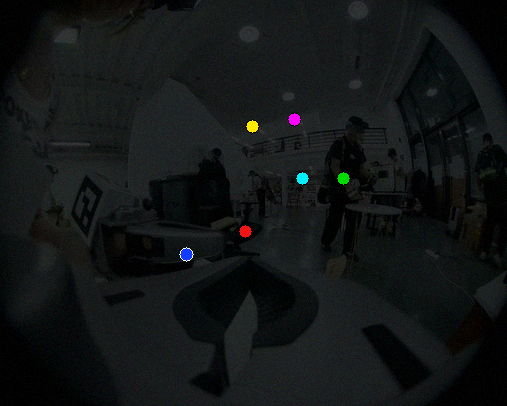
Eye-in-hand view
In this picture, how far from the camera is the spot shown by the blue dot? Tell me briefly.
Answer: Roughly 0.10 meters from the viewpoint.
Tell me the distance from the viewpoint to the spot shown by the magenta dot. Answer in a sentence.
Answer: It's roughly 6.21 meters from the lens.
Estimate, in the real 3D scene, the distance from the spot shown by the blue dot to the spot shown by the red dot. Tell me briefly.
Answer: Close to 1.04 meters.
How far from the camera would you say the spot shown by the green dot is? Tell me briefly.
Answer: 1.05 meters, roughly.
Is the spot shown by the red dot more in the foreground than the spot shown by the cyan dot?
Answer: Yes
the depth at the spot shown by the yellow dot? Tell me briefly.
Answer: Looks like 6.90 meters.
